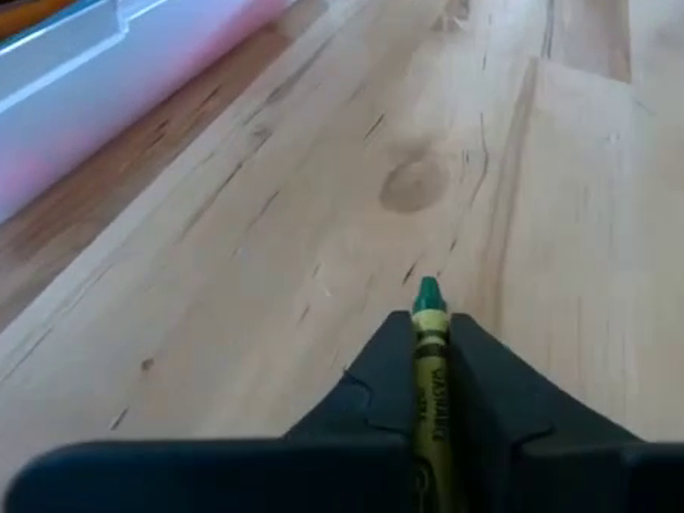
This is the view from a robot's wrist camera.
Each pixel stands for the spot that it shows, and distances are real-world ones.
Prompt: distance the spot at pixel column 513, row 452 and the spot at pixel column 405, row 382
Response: 2 centimeters

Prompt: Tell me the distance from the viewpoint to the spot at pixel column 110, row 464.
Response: 4 centimeters

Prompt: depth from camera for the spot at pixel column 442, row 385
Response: 9 centimeters

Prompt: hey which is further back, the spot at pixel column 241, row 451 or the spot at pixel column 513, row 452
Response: the spot at pixel column 513, row 452

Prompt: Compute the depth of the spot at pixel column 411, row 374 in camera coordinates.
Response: 8 centimeters

